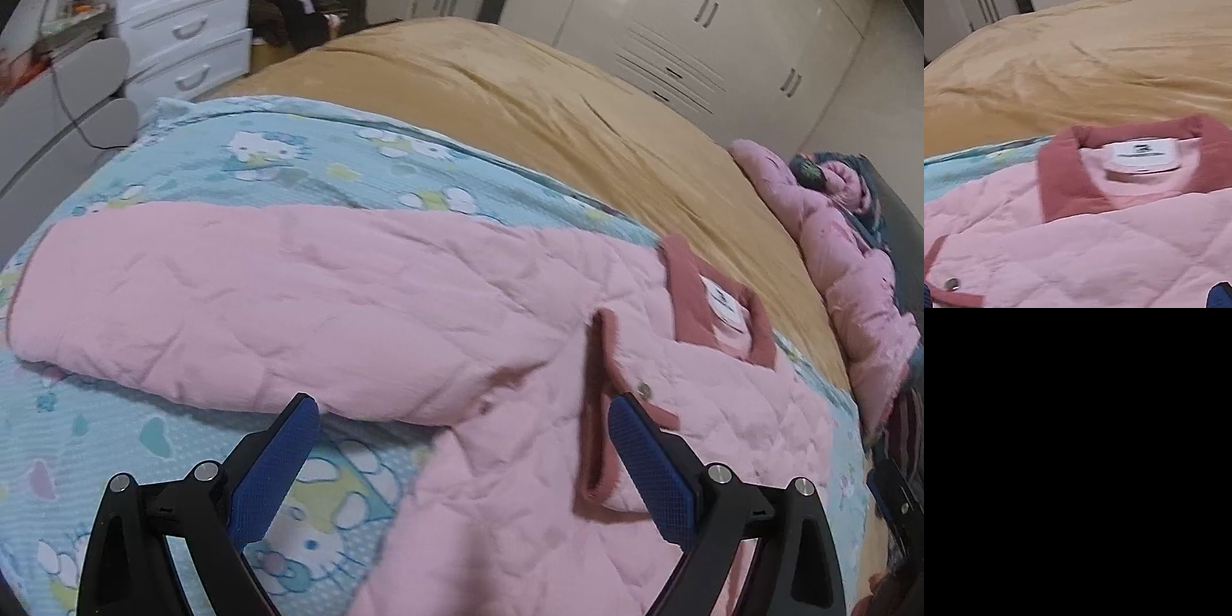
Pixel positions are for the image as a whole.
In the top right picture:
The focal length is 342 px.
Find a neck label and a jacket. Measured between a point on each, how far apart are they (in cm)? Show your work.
Neck label: pixel (1138, 156), depth ≈ 39.0 cm
Jacket: pixel (1183, 248), depth ≈ 24.9 cm
Gap across the image ≈ 8.4 cm
Depth gap = 39.0 − 24.9 = 14.1 cm
Straight-line distance = √(gap across the image² + depth gap²) = √(8.4² + 14.1²) = 16.4 cm
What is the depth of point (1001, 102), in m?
0.67
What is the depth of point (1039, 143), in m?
0.49
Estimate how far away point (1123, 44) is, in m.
0.79
